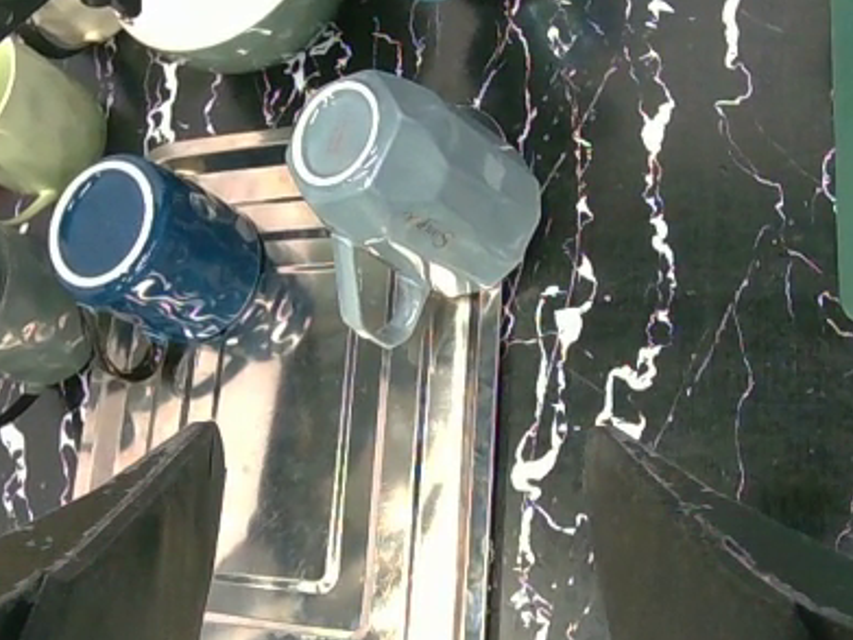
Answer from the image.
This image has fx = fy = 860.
**Question:** hey, quick one: which side does the dark blue mug located at [164, 250] need to scoot toward to be centred horizontally in the picture?
A: right
B: left
**Answer:** A

**Question:** Would the gripper fingertips overshoot the dark blue mug located at [164, 250] given a forward move of 6 inches?
A: No
B: Yes
**Answer:** A

